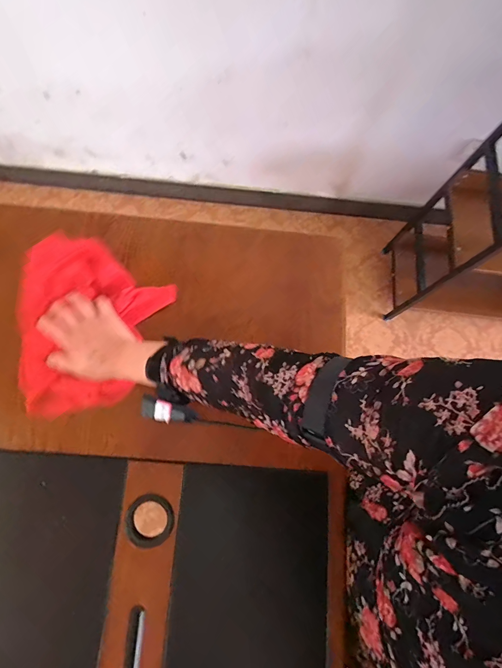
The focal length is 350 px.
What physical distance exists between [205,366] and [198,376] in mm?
16

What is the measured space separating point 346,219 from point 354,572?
1.440 metres

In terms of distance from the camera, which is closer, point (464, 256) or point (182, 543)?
point (182, 543)

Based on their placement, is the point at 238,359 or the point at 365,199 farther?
the point at 365,199

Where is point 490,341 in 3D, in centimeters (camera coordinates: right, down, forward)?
(107.6, 3.4, 156.1)

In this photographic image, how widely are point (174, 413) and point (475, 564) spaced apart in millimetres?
320

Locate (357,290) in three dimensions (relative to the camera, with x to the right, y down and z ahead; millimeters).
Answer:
(465, -189, 1520)

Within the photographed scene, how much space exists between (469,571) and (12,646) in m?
0.632

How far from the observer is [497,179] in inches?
41.32

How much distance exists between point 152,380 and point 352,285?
1240 mm

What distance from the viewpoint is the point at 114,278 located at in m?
0.549

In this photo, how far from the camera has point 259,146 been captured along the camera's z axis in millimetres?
1544

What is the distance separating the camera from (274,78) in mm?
1239

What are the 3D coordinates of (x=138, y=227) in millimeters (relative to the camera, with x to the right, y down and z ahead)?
(-187, -178, 579)

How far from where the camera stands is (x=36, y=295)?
517 millimetres

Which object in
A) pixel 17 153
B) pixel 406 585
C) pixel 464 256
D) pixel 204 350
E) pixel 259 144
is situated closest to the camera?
pixel 406 585

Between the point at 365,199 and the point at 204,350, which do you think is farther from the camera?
the point at 365,199

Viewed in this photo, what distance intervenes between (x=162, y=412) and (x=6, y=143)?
1.397m

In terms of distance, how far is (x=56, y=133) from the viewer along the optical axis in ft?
4.025

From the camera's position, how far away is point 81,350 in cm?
49.8

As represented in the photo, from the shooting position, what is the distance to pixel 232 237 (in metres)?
0.576

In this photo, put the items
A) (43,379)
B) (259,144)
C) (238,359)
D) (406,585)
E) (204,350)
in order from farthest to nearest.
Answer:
(259,144)
(43,379)
(204,350)
(238,359)
(406,585)

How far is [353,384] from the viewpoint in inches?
10.25
